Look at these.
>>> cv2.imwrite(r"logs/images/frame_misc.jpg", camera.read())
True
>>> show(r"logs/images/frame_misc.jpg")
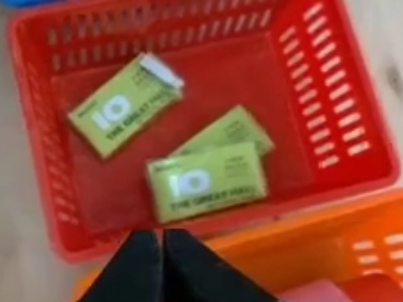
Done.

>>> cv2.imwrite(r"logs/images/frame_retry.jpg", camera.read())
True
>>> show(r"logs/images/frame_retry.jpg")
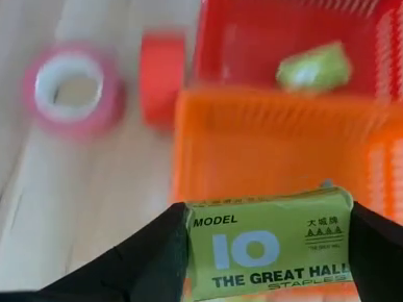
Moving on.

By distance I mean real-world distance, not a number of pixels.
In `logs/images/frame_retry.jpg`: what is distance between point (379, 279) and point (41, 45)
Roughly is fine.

About 270 millimeters

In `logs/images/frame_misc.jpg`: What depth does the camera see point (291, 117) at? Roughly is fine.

About 320 millimeters

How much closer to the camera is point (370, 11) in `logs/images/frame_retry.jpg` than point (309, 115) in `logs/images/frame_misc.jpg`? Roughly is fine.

53 millimeters

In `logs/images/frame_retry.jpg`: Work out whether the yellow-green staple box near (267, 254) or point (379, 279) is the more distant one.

The yellow-green staple box near (267, 254)

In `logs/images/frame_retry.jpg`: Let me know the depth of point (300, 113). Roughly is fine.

About 208 millimeters

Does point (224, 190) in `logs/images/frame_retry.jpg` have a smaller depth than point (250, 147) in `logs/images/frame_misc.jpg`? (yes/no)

Yes

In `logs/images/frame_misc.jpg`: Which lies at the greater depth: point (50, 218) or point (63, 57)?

Point (63, 57)

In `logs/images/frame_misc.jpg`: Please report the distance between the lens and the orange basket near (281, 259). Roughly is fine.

About 302 millimeters

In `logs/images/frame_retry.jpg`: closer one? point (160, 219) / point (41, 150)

Point (160, 219)

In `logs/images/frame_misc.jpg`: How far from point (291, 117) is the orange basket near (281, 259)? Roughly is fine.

About 76 millimeters

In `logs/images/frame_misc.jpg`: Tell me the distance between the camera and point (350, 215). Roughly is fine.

About 262 millimeters

